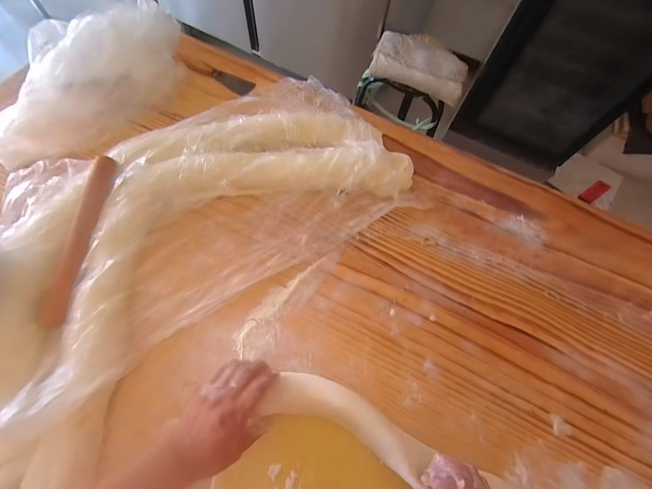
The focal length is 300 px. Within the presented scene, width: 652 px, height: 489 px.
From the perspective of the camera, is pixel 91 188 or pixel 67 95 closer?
pixel 91 188

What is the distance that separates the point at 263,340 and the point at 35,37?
729 mm

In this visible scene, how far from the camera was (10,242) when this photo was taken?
441 millimetres

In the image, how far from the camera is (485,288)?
518 mm

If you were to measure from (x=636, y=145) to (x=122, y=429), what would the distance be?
171.8 centimetres

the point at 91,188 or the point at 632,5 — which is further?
the point at 632,5

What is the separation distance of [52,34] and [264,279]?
2.134ft

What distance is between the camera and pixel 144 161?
1.604 ft

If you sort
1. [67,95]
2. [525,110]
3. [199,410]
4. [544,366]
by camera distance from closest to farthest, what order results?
1. [199,410]
2. [544,366]
3. [67,95]
4. [525,110]

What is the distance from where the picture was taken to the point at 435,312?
49.6 cm

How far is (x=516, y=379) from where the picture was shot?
1.495 feet

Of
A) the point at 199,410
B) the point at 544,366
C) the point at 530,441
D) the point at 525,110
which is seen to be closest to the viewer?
the point at 199,410

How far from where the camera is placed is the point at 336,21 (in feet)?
5.436

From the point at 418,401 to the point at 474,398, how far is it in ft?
0.277

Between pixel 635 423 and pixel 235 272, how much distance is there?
2.044 feet

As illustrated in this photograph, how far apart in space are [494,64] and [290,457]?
1231mm

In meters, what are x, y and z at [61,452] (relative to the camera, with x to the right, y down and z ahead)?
(-0.306, 0.241, 0.350)

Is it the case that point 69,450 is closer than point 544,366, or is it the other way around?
point 69,450

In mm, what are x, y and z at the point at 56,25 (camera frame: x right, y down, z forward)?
(-536, -435, 600)

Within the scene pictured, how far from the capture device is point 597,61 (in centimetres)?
85.6

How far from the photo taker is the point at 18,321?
40.4 cm

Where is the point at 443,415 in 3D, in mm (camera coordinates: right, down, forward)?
(169, 245, 432)

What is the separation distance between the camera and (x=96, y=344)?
392 millimetres
